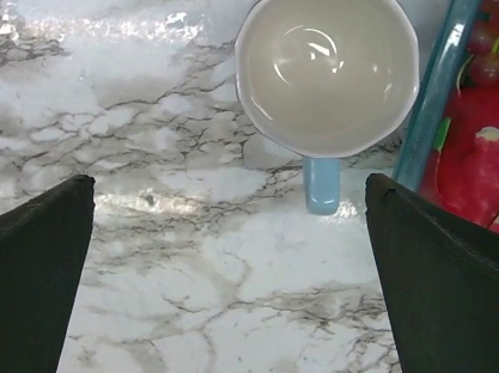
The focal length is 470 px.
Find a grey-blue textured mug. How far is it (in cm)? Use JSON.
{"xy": [328, 55], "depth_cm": 23.0}
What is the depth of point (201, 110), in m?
0.327
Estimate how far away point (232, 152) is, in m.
0.331
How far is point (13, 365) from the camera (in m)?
0.097
